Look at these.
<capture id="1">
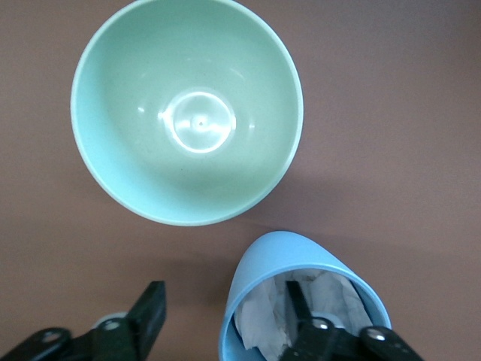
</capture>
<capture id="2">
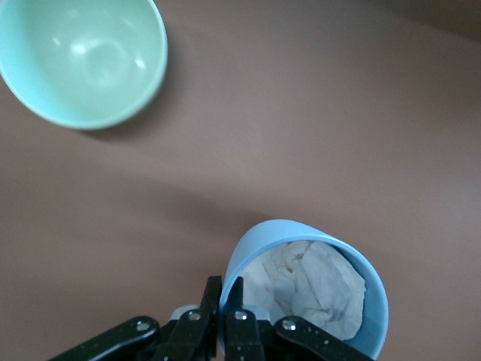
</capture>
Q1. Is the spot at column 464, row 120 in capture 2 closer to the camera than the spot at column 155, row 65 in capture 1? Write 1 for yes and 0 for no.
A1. 0

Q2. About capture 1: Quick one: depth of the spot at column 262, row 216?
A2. 22.9 cm

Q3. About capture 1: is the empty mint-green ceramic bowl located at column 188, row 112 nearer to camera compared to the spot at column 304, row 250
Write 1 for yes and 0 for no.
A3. 0

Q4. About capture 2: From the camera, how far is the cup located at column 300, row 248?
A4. 17.3 cm

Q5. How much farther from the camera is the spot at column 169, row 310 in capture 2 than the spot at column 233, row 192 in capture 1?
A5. 11.4 cm

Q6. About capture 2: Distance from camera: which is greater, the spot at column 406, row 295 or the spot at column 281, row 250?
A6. the spot at column 406, row 295

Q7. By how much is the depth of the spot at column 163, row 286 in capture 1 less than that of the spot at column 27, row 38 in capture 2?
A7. 9.1 cm

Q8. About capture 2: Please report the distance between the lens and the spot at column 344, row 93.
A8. 29.8 cm

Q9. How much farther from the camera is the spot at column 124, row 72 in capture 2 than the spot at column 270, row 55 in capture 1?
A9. 10.0 cm

